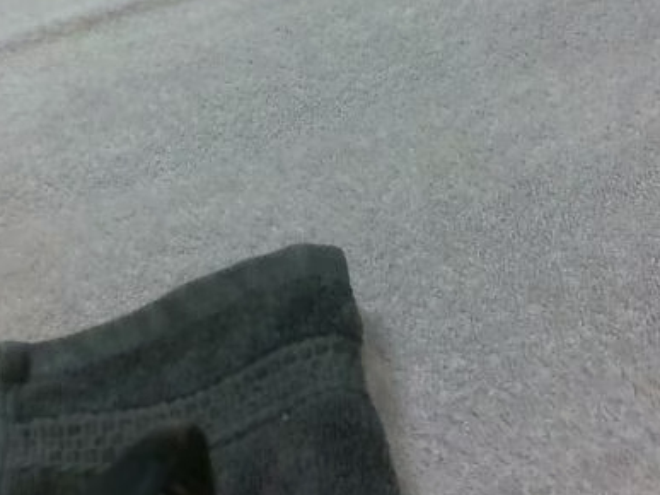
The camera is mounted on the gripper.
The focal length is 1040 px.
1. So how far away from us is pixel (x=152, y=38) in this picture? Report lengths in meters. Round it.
0.44 meters.
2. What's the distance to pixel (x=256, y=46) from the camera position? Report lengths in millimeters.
425 millimeters.
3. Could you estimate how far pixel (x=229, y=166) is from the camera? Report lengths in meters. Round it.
0.38 meters.
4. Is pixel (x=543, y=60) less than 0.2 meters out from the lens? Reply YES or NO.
NO.
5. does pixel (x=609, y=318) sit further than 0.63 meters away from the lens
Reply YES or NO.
NO.
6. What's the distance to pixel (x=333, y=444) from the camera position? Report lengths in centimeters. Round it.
27 centimeters.
